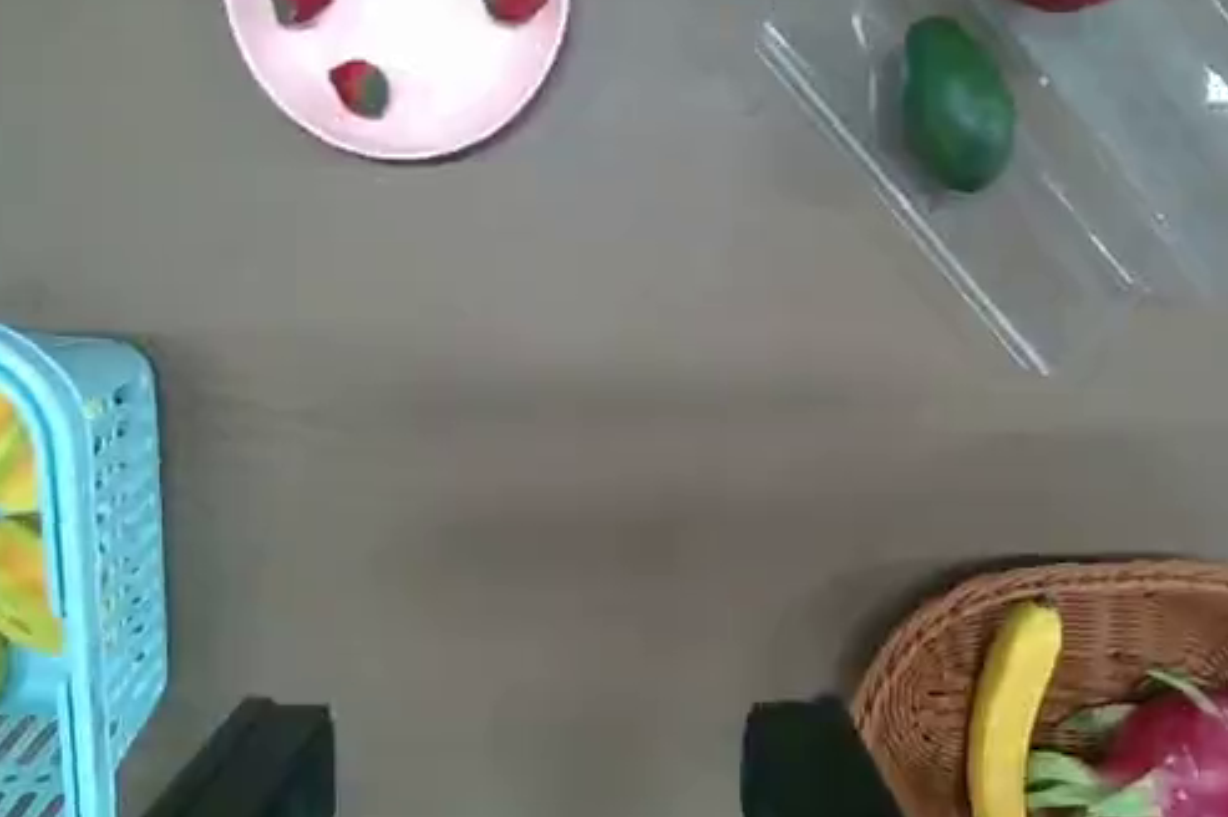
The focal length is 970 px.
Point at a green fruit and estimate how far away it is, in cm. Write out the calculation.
Location: (957, 103)
Edge pixels: (958, 26), (958, 190)
Size in the image = 190 - 26 = 164 px
True size ≈ 8.8 cm
Distance = focal length * true size / size in the image = 970 * 8.8 / 164 = 52.0 cm
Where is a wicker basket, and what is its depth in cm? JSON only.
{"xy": [1224, 626], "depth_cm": 65.5}
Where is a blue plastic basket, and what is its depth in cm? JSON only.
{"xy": [21, 770], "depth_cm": 59.9}
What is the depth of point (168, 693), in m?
0.673
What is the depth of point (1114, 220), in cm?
62.1
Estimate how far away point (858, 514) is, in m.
0.663
